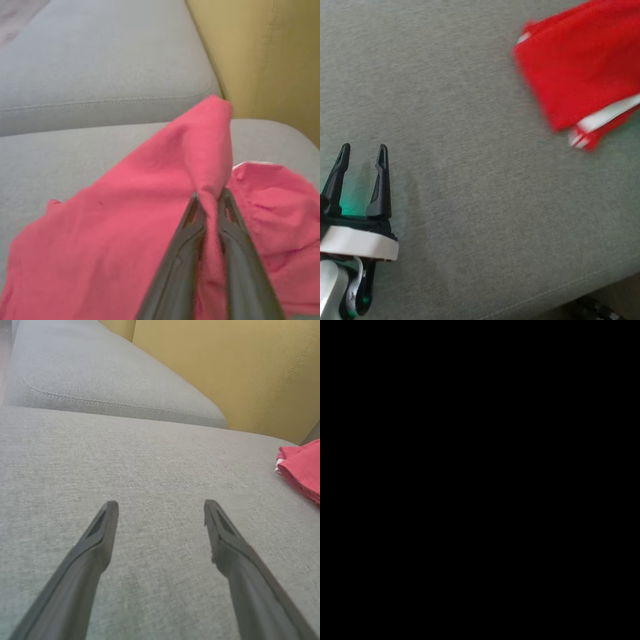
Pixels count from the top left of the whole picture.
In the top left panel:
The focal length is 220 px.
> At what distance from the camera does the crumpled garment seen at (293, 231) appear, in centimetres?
15.2 cm.
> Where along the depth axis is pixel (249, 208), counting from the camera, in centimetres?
16.2 cm.
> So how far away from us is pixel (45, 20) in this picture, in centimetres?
73.4 cm.
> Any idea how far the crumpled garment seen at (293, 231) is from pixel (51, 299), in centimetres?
18.6 cm.
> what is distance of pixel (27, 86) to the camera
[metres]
0.503 m.
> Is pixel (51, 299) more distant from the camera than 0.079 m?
Yep.
